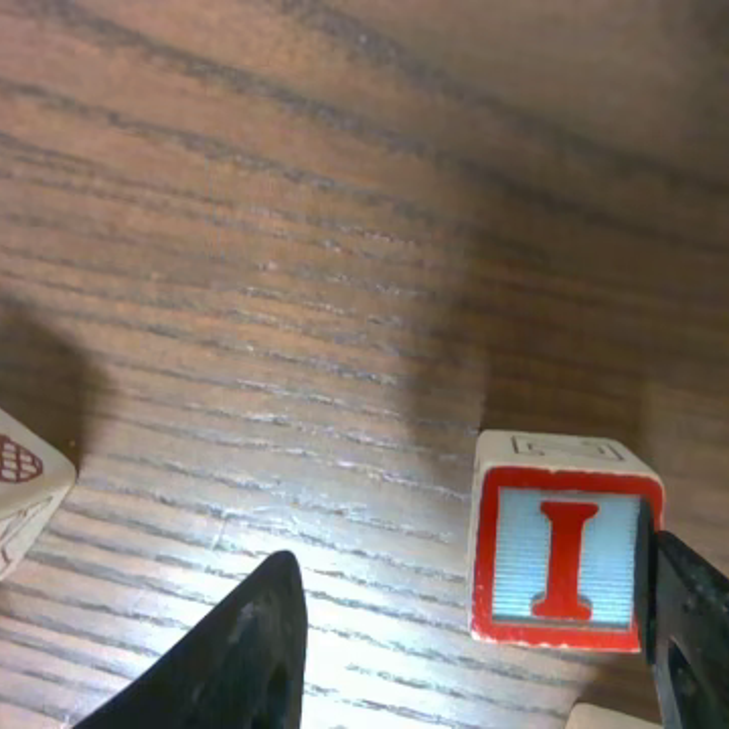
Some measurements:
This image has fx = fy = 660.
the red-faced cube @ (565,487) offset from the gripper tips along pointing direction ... 13 millimeters
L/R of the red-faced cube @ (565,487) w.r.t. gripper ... Right
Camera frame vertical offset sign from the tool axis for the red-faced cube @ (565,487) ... Up
